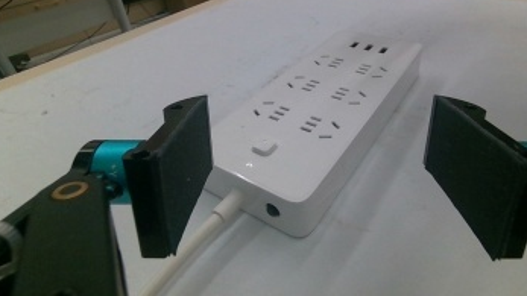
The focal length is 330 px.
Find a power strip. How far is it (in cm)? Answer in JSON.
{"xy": [293, 141], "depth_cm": 20.2}
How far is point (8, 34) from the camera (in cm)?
146.7
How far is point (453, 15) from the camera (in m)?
0.44
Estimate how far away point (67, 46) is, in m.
2.06
